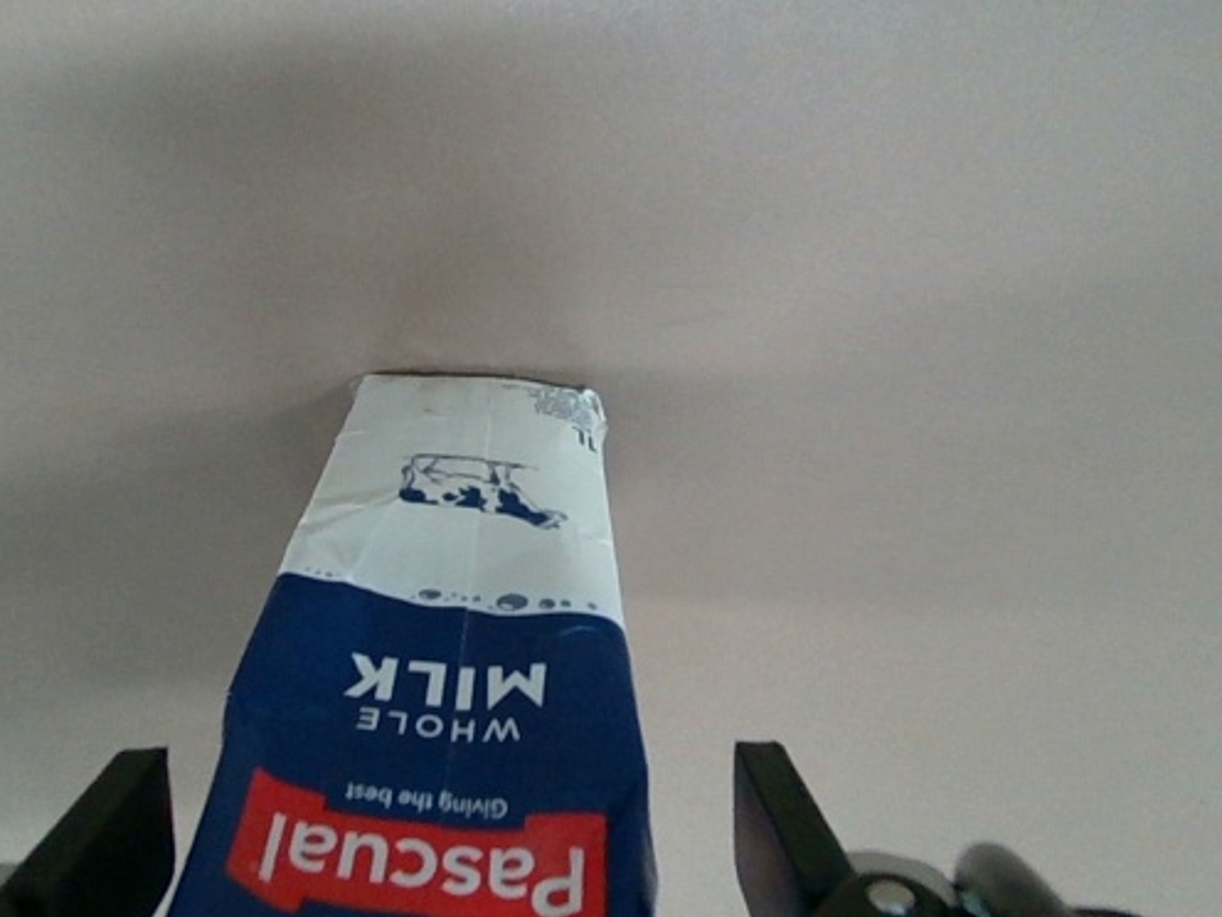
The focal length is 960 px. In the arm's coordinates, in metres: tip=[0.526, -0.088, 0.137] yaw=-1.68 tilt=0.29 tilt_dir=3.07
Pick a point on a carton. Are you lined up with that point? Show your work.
Carton: at (437, 656)
Spot straight below the gripper: (470, 425)
Offset right in the picture ≈ -0.003 m
Offset up in the picture ≈ 0.015 m (as if seen from straight overhead; perspective puts the point's pixel below the landing spot)
Picture right, in the arm's axes = (cos(yaw), sin(yaw)) = (cos(-1.68), sin(-1.68)) = (-0.109, -0.994)
Picture up, in the arm's axes = (-sin(yaw), cos(yaw)) = (0.994, -0.109)
Move = offset right * picture right + offset up * picture up = -0.003 * (-0.109, -0.994) + 0.015 * (0.994, -0.109) = (0.015, 0.001) m
Goal = tip + move = (0.526, -0.088) + (0.015, 0.001) = (0.541, -0.087) m
Distance to move = sqrt(0.015^2 + 0.001^2) = 0.015 m
Lined up (within 0.02 m)? 0.015 < 0.02, so yes
